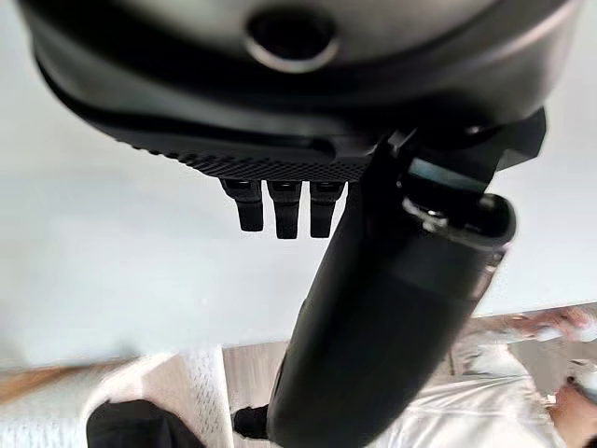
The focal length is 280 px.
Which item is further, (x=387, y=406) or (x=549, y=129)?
(x=549, y=129)

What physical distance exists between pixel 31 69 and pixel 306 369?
37.3cm

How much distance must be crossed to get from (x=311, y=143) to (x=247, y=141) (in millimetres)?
14

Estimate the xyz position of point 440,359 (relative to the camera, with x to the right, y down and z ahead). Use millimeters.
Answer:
(28, 27, 62)

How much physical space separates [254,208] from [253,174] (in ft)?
0.293

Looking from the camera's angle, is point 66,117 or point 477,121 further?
point 66,117

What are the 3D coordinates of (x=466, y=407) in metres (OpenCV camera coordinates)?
(0.412, 0.458, 0.752)

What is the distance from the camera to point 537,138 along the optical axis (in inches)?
2.52

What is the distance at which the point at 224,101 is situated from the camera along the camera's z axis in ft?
0.165

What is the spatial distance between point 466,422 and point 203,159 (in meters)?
0.930

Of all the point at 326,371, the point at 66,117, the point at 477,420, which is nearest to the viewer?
the point at 326,371

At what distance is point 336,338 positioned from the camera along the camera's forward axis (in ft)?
0.205

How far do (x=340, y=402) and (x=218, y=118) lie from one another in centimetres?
6.9

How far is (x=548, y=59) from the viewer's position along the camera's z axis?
48 mm

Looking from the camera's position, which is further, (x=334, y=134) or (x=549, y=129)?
(x=549, y=129)

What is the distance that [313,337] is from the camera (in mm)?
67

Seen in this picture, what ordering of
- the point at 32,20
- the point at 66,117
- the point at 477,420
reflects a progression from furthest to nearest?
1. the point at 477,420
2. the point at 66,117
3. the point at 32,20

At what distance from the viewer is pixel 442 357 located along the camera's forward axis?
0.201 ft

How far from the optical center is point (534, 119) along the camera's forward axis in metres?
0.062

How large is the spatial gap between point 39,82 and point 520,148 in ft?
1.258

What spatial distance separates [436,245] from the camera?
0.167 ft

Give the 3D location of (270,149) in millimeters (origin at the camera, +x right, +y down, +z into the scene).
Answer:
(-10, -20, 66)

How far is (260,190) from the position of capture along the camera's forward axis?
0.153m
